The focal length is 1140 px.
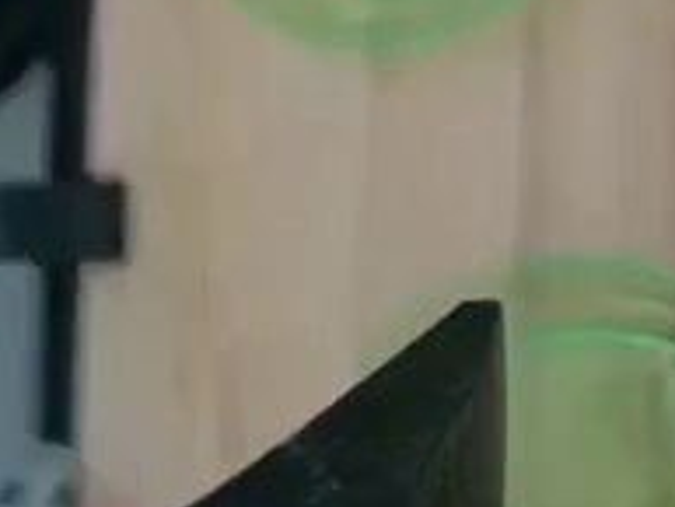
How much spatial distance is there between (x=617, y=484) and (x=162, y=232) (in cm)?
15.1

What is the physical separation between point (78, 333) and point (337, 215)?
4.07 inches

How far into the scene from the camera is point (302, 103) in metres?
0.301

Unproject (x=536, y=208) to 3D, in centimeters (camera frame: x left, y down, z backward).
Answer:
(-4.5, -1.0, -25.7)

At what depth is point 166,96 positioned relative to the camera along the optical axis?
333 mm

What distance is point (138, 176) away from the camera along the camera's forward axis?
341 mm

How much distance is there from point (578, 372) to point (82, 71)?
183 millimetres

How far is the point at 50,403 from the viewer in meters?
0.367

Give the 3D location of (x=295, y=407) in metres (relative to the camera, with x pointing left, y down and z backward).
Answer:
(0.009, 0.039, -0.307)

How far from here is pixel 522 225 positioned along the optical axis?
0.260 metres

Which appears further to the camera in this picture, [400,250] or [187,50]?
[187,50]

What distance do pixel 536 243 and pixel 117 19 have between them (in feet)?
0.504

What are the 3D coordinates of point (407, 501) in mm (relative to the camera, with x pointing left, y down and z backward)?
(-4, 15, -70)

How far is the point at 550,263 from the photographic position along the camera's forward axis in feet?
0.840

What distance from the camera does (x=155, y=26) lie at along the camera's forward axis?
1.097 ft

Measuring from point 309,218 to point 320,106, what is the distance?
2.9 centimetres

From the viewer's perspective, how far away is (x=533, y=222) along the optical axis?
0.258m

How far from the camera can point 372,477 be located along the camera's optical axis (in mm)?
73

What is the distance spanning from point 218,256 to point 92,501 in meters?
0.087
